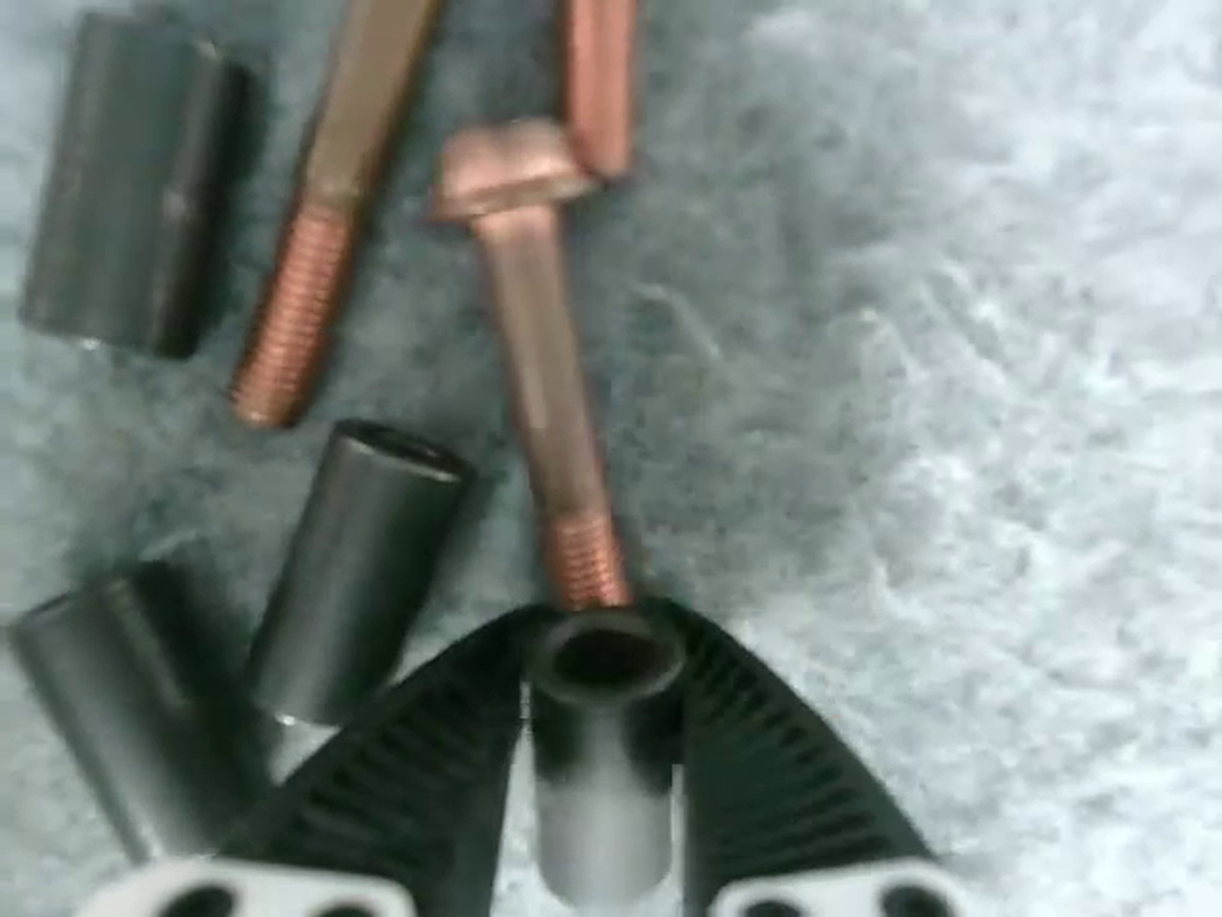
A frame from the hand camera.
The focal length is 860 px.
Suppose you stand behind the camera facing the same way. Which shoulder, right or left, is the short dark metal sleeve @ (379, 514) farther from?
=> right
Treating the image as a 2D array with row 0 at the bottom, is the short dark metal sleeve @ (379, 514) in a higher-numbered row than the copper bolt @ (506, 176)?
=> no
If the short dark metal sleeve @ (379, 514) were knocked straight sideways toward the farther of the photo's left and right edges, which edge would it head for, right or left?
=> right
